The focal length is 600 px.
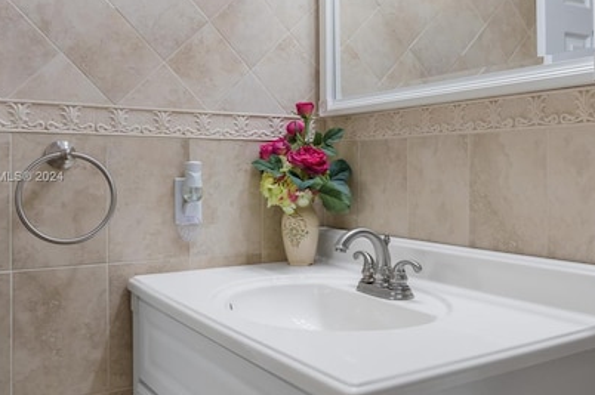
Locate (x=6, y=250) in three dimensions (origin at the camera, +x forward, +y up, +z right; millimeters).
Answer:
(1369, -115, -630)

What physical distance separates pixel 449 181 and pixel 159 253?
734 millimetres

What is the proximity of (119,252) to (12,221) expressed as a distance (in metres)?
0.24

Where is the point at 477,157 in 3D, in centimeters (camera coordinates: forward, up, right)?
(125, 9, 38)

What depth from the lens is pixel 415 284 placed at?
130cm

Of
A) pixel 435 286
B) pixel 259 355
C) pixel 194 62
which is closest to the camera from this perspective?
pixel 259 355

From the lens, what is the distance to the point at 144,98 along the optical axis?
150 cm

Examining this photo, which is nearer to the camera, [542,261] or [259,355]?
[259,355]

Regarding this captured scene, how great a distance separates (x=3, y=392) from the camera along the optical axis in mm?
1376

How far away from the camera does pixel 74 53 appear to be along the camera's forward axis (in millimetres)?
1422

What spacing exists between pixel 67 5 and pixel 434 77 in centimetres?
86

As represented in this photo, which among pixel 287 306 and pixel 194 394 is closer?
pixel 194 394

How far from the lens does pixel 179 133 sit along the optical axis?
1536mm

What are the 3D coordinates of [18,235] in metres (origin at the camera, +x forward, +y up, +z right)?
(1.38, -0.08, -0.61)

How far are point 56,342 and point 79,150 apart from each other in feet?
1.45

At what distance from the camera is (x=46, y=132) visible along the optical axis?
1395 millimetres

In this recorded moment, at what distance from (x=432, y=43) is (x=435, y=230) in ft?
1.46

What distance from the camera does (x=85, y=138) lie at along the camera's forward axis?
144 cm

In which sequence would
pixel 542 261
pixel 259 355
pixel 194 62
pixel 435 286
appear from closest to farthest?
pixel 259 355 → pixel 542 261 → pixel 435 286 → pixel 194 62

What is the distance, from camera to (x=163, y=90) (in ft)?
4.97

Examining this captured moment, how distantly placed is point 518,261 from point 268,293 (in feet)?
1.88

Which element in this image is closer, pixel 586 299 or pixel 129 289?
pixel 586 299

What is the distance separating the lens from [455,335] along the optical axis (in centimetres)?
92
